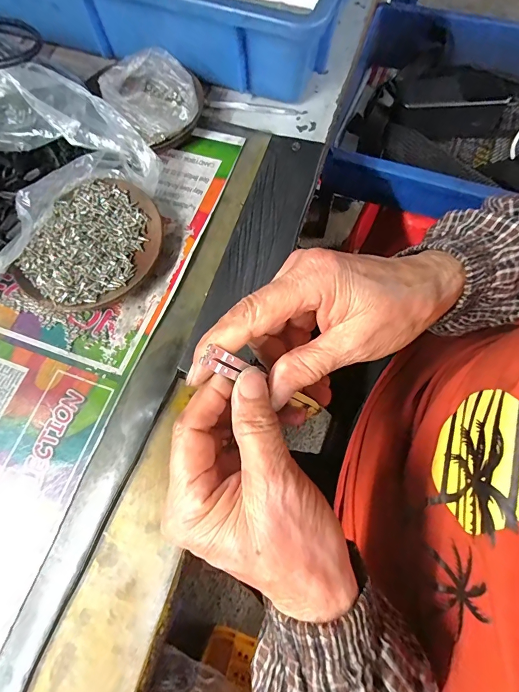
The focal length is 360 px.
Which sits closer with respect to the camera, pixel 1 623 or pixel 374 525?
pixel 1 623

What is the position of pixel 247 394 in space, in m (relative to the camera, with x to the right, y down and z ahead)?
(-0.006, 0.024, 0.175)

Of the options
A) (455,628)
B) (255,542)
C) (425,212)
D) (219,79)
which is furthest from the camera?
(425,212)

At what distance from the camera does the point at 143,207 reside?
290mm

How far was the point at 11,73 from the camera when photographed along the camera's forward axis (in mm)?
281

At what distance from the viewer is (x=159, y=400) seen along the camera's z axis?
245mm

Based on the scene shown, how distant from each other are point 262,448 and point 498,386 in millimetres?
145

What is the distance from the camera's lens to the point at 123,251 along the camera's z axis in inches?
10.94

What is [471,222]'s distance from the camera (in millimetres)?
226

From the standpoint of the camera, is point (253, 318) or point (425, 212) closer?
point (253, 318)

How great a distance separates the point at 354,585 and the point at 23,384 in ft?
0.803

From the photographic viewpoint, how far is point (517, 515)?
0.173 m

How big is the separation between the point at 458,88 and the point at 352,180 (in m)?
0.211

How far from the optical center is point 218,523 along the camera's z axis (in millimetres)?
154

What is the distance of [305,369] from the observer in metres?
0.184

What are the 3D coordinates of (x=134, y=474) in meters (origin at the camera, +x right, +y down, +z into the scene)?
(-0.080, 0.082, 0.229)

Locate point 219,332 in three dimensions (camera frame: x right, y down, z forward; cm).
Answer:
(-1.9, -0.6, 16.9)

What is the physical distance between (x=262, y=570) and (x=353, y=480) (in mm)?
188

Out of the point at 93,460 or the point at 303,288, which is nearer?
the point at 303,288

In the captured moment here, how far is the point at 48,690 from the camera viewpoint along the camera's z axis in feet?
0.642

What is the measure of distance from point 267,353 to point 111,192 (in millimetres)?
202

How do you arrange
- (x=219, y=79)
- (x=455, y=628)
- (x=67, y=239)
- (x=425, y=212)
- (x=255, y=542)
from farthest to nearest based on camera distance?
(x=425, y=212) → (x=219, y=79) → (x=67, y=239) → (x=455, y=628) → (x=255, y=542)

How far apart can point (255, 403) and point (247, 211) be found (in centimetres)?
17.6
